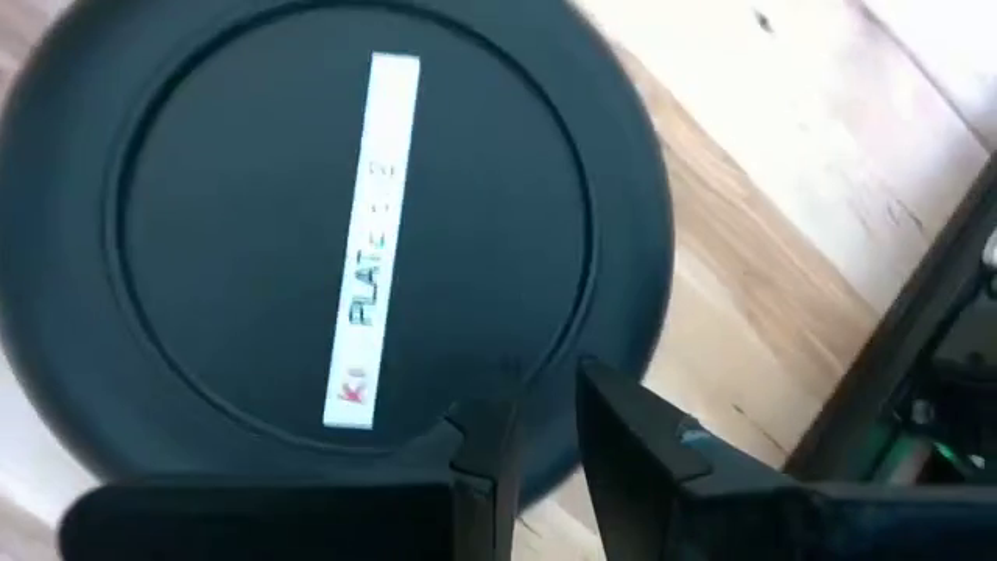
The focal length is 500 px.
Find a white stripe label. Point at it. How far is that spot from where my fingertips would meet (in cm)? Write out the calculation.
Where the fingertips would meet: at (550, 368), depth ≈ 10.9 cm
White stripe label: at (393, 88), depth ≈ 13.5 cm
Ahead = object depth - fingertip depth = 13.5 - 10.9 = 2.6 cm
Right of the fingertips ≈ -4.0 cm
Down from the fingertips ≈ -7.1 cm
Total distance = sqrt(ahead^2 + right^2 + down^2) = sqrt(2.6^2 + (-4.0)^2 + (-7.1)^2) = 8.6 cm
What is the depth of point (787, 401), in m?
0.19
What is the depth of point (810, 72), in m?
0.20
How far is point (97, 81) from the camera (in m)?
0.13
